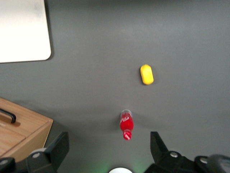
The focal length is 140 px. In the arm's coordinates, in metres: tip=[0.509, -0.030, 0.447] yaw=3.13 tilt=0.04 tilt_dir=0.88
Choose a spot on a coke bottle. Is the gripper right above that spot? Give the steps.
Coke bottle: pixel (126, 124)
Spot straight below the gripper: (117, 81)
Error right in the picture ≈ 0.032 m
Error up in the picture ≈ -0.139 m
Picture right, in the arm's axes = (cos(yaw), sin(yaw)) = (cos(3.13), sin(3.13)) = (-1.000, 0.012)
Picture up, in the arm's axes = (-sin(yaw), cos(yaw)) = (-0.012, -1.000)
Move = error right * picture right + error up * picture up = 0.032 * (-1.000, 0.012) + (-0.139) * (-0.012, -1.000) = (-0.030, 0.139) m
Target = tip + move = (0.509, -0.030) + (-0.030, 0.139) = (0.479, 0.109) m
Distance to move = sqrt((-0.030)^2 + 0.139^2) = 0.142 m
Lined up (within 0.02 m)? 0.142 >= 0.02, so no
